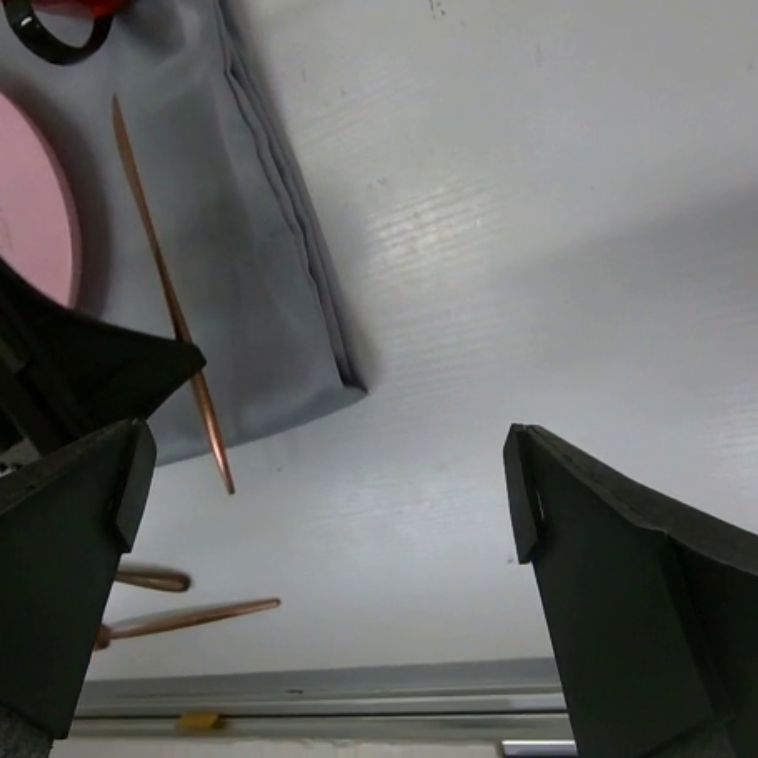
Q1. Going by the picture, should the cloth near (227, 195) be shifted left or right to make it less off-centre? Return JSON.
A1. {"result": "right"}

Q2. Would shoving the cloth near (227, 195) rightward bring it closer to the middle of the picture? Return JSON.
A2. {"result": "yes"}

